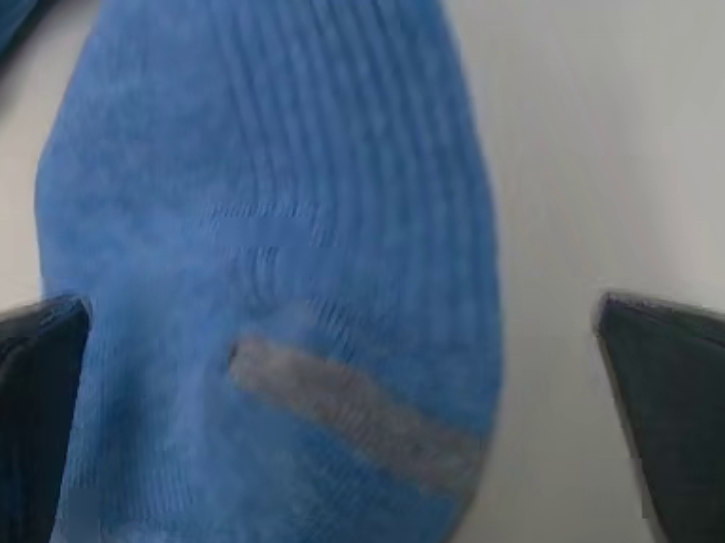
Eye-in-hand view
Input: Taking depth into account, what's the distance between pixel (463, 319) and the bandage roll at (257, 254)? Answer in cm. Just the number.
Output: No bandage roll in this image
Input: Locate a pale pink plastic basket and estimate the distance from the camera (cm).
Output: No pale pink plastic basket in view
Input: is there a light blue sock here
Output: Yes
